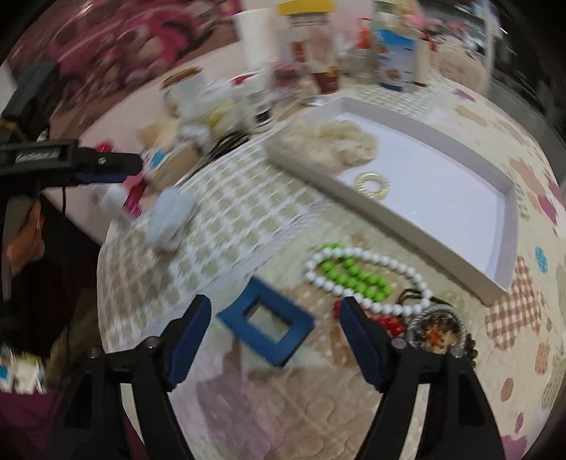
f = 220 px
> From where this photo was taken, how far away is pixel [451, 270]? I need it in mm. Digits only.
154
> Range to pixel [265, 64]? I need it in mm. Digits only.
333
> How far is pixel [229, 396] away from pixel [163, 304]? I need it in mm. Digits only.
118
